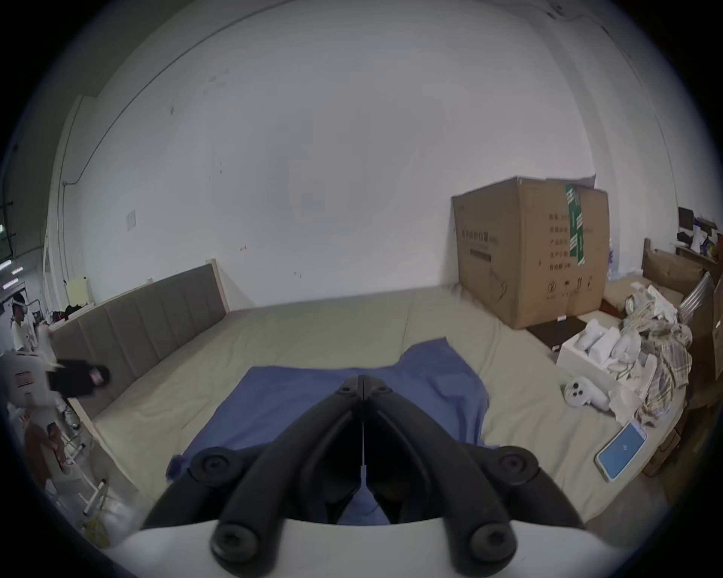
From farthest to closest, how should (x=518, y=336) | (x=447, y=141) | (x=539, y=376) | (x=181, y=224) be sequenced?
(x=181, y=224), (x=447, y=141), (x=518, y=336), (x=539, y=376)

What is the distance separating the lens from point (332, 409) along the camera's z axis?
77mm

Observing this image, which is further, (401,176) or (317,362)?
(401,176)

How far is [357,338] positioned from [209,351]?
0.658 metres

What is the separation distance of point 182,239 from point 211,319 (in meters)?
0.703

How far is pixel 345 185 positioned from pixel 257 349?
0.907 metres

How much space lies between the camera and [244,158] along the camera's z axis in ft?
3.386

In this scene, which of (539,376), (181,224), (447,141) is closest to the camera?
(539,376)

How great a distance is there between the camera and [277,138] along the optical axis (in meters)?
0.990

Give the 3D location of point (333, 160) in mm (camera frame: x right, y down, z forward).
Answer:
(-155, -705, 1023)

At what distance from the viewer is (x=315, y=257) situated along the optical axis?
1188 millimetres

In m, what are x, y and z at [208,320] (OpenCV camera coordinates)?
(-0.932, 0.190, 1.075)

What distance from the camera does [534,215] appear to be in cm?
48.2

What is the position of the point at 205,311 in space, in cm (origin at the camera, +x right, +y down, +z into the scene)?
(-94.3, 13.0, 106.4)

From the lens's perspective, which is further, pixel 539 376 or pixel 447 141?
pixel 447 141

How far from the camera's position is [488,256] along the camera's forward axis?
2.451 ft

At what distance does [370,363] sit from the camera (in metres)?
0.580

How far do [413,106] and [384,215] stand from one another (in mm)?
689

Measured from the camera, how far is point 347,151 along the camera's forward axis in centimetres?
100.3

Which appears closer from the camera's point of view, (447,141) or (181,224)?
(447,141)

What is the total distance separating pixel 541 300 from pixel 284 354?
0.900 metres

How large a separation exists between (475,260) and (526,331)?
423mm

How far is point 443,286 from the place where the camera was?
1136mm
